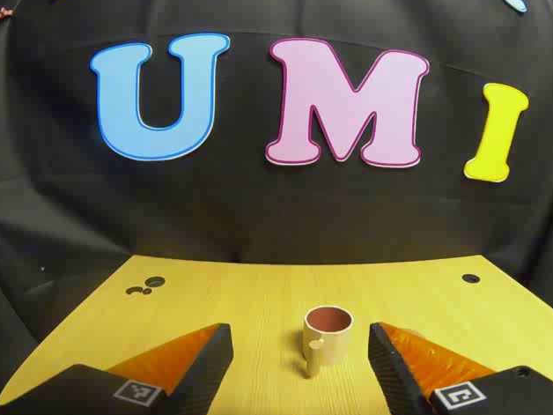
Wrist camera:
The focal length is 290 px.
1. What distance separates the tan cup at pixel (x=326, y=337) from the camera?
~36.6 centimetres.
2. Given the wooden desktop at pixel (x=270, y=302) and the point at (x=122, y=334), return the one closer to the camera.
The point at (x=122, y=334).
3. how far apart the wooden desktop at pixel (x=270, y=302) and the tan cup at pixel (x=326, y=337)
~24.0 centimetres.
